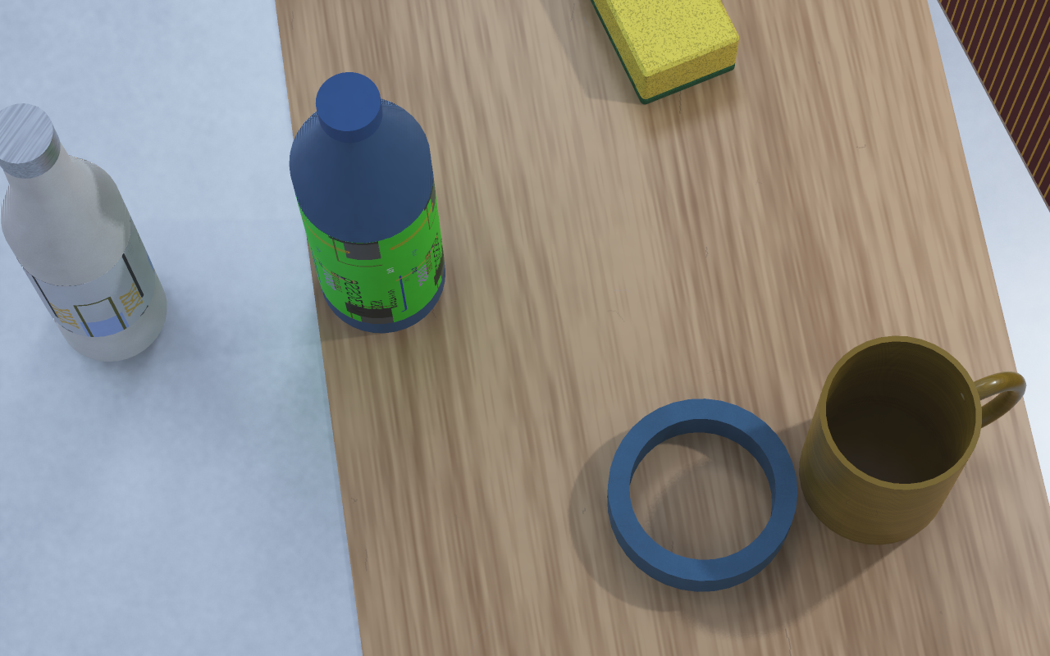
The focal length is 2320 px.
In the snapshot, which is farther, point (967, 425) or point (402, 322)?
point (402, 322)

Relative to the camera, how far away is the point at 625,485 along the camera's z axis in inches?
47.49

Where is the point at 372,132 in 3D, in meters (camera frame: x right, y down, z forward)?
(-0.071, -0.090, 1.074)

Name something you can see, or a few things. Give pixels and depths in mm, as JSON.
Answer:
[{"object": "mug", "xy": [895, 436], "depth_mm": 1234}]

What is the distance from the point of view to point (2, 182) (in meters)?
1.299

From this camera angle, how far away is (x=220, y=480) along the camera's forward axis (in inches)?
48.73

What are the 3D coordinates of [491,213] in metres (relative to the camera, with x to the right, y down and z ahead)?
(-0.018, -0.063, 1.285)

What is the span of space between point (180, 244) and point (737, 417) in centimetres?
32.3

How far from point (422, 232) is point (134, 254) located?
14.8 cm

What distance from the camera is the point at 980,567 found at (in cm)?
121.3

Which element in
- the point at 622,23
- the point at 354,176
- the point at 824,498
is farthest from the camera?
the point at 622,23

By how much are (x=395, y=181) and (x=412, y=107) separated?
0.680 feet

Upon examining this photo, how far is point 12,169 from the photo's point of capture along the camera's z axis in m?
1.057

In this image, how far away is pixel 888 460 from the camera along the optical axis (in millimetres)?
1230

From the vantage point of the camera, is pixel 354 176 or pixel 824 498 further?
pixel 824 498

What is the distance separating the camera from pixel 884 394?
4.013 ft

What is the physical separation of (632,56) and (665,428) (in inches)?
8.37

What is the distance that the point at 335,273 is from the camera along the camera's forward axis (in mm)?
1192
